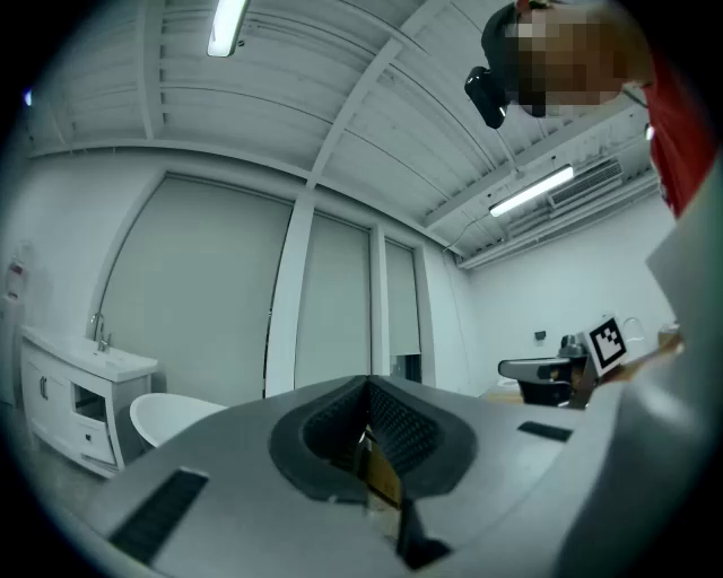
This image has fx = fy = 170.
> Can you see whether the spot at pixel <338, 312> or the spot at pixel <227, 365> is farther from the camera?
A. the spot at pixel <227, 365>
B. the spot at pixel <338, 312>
B
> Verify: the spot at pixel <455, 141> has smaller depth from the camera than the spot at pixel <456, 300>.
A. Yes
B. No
A
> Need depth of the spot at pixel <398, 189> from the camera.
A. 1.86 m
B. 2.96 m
A
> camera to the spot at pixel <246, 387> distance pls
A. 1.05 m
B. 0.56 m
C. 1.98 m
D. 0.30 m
A
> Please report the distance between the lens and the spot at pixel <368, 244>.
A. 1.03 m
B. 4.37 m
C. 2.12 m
C
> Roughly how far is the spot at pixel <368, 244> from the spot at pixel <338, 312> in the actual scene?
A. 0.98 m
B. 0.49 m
A
